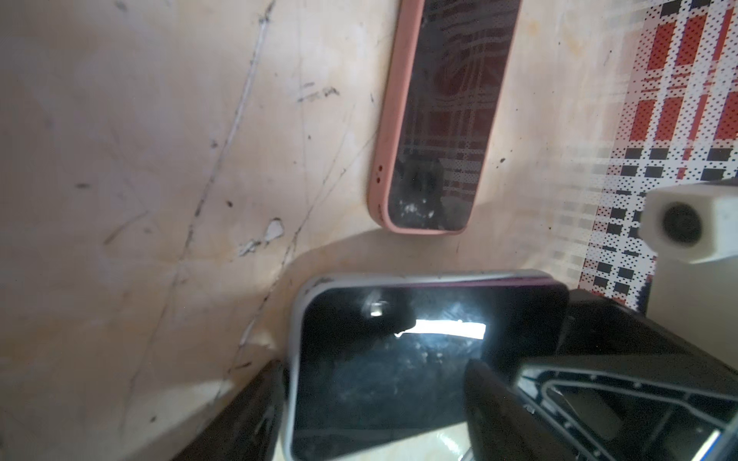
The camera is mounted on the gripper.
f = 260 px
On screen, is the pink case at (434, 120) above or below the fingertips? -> above
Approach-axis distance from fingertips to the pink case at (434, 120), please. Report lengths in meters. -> around 0.058m
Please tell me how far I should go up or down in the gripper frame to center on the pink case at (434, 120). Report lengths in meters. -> up: 0.076m
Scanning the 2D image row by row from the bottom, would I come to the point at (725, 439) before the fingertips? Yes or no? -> yes
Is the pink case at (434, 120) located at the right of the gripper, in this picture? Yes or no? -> yes
